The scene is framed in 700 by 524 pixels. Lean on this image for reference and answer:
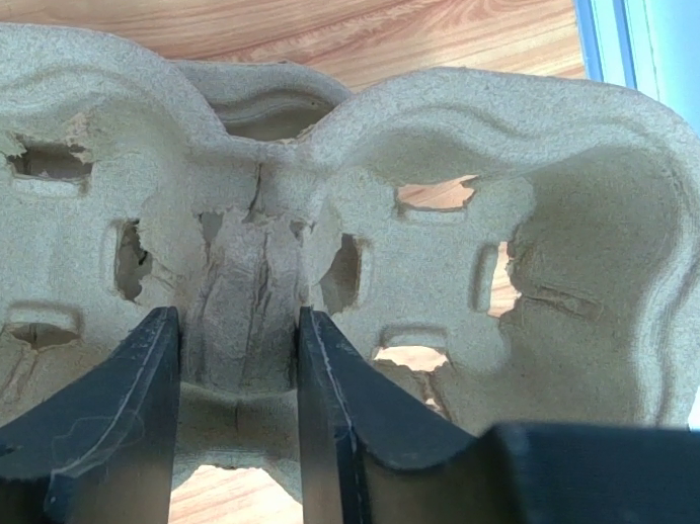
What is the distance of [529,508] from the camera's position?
34 millimetres

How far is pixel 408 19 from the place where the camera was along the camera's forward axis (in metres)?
0.254

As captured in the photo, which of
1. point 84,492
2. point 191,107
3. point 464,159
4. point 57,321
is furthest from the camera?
point 57,321

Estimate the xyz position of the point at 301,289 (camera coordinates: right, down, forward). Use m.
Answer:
(-0.010, 0.006, 0.137)

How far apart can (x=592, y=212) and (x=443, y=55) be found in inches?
4.59

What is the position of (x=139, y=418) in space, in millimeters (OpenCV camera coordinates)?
(-27, 21, 82)

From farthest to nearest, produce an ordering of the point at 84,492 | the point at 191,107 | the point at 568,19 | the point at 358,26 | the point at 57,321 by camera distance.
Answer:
the point at 568,19 > the point at 358,26 > the point at 57,321 > the point at 191,107 > the point at 84,492

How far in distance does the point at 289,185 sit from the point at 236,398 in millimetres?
46

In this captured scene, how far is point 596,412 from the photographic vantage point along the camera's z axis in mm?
164

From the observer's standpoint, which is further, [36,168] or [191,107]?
[36,168]

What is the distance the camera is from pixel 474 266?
0.182 meters

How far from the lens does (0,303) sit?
6.52 inches

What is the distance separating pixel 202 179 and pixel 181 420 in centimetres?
5.2

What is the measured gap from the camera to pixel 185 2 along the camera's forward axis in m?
0.228

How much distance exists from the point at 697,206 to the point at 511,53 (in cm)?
13.9

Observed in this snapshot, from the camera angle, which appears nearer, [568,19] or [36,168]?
[36,168]

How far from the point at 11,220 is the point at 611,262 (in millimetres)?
150

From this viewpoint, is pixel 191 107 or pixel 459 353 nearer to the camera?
pixel 191 107

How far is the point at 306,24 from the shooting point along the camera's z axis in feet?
0.796

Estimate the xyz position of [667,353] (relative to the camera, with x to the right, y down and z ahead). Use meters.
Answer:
(0.068, 0.020, 0.156)

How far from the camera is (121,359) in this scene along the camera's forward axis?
0.344 ft

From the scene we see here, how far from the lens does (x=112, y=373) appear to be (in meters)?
0.098

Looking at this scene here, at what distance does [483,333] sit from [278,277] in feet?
0.241
